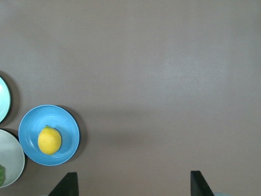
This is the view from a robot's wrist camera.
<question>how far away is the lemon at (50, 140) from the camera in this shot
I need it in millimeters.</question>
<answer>About 575 mm</answer>
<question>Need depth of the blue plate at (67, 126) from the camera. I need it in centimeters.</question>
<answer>About 62.2 cm</answer>
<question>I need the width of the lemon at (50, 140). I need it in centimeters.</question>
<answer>About 6.7 cm</answer>
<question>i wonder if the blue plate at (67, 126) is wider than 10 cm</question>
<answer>Yes</answer>
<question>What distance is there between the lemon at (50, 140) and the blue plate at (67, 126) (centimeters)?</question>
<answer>About 7.0 cm</answer>
